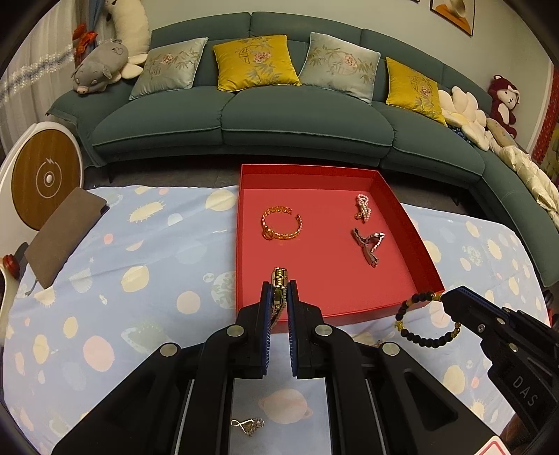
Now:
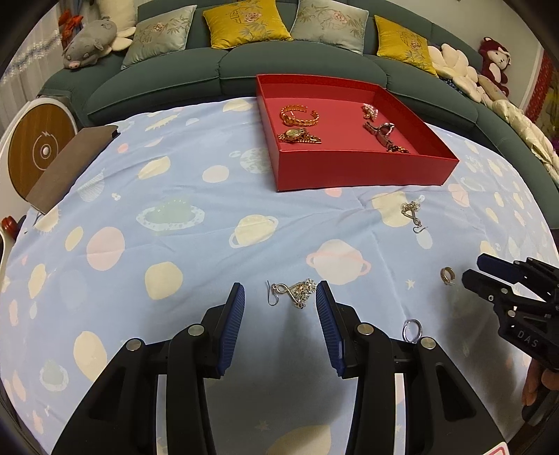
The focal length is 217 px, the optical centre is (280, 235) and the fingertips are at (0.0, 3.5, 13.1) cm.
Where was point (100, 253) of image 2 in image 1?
[94, 356]
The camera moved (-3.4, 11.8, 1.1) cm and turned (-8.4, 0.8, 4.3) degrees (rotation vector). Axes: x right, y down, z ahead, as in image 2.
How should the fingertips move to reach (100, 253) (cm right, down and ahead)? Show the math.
Same point in image 1: (94, 356)
Lens distortion: too large to triangulate
Estimated depth ≈ 16.1 cm
Right of the camera ≈ -18.1 cm
Down from the camera ≈ 1.9 cm
Offset = (right, down, depth) - fingertips = (-18.1, 1.9, 16.1) - (0.0, 3.5, 13.1) = (-18.1, -1.6, 3.0) cm
If I closed now, would that point be between the fingertips? no
